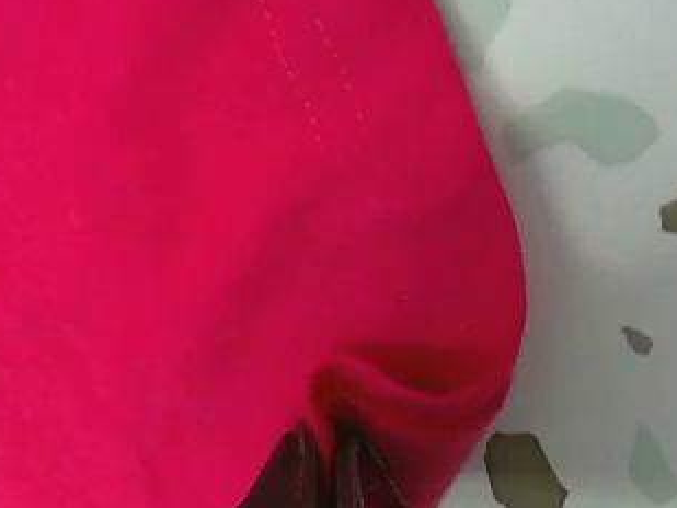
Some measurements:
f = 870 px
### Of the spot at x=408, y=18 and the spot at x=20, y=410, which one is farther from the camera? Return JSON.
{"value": "spot at x=20, y=410"}

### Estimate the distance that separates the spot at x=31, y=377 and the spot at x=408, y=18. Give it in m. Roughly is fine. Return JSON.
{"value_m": 0.10}

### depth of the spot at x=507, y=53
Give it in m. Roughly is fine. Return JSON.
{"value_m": 0.12}

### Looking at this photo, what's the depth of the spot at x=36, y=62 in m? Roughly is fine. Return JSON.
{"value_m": 0.13}

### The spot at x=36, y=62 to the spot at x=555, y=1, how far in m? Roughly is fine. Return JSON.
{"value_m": 0.08}

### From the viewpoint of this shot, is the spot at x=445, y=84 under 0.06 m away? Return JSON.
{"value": false}

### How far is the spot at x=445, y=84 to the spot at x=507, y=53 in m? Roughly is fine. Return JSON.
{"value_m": 0.01}

